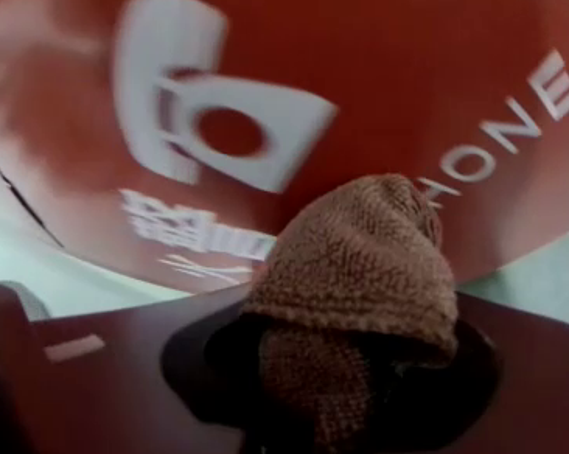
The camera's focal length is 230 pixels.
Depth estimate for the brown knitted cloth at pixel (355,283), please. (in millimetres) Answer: The camera is 62 mm from the brown knitted cloth at pixel (355,283).
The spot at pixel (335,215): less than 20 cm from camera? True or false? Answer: true
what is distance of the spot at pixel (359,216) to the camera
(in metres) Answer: Approximately 0.078 m.
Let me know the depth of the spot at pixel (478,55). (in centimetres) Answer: Around 3.4 cm.
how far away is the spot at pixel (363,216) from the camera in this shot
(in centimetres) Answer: The spot at pixel (363,216) sits about 7.7 cm away.
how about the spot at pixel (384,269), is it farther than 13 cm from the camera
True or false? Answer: false
